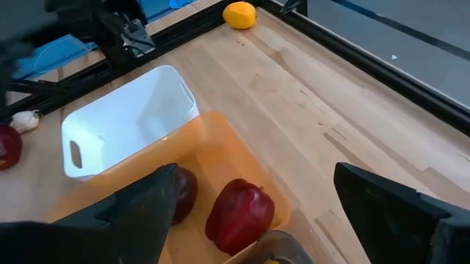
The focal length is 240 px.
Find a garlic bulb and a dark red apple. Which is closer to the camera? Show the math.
Garlic bulb: pixel (25, 123), depth ~ 48.9 cm
Dark red apple: pixel (10, 138), depth ~ 44.4 cm
Depths: 44.4 < 48.9
Closer: dark red apple
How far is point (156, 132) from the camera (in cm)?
42.0
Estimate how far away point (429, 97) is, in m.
0.336
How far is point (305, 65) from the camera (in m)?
0.450
